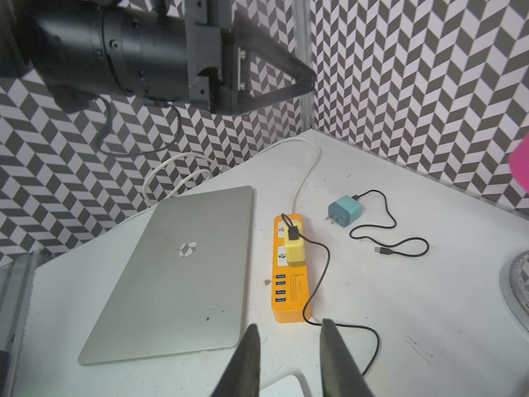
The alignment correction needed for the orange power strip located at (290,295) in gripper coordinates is 2.7 centimetres right and 14.1 centimetres down.
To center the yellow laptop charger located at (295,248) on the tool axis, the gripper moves 3.7 centimetres right and 10.9 centimetres down.
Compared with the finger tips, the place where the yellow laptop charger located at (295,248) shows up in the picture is higher.
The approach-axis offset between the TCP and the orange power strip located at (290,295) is 14.7 centimetres.
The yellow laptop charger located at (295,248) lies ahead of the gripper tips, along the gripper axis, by 19.6 centimetres.
